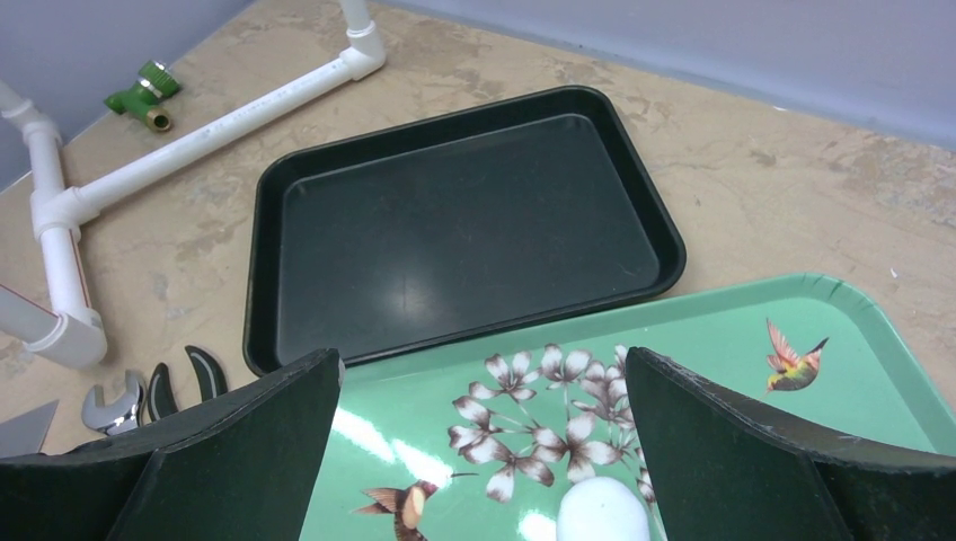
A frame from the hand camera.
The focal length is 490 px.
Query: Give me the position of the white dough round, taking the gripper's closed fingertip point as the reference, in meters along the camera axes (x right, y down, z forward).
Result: 0.068, 0.110, 0.129
